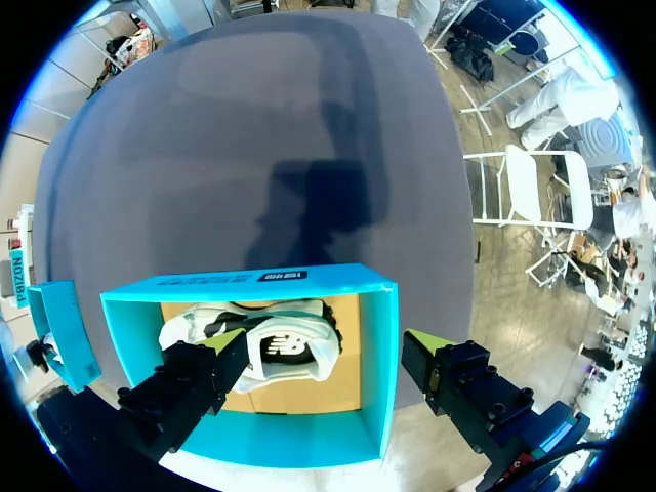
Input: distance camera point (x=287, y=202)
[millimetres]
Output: 317mm, roughly.
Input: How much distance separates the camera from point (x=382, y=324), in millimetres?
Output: I'd estimate 220mm.
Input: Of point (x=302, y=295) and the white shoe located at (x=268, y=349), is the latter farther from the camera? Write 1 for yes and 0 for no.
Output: 1
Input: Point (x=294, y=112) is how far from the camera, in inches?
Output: About 12.1in from the camera.
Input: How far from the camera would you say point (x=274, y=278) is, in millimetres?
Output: Maybe 243mm.
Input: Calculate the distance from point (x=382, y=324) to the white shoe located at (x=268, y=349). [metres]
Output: Somewhere around 0.164m.
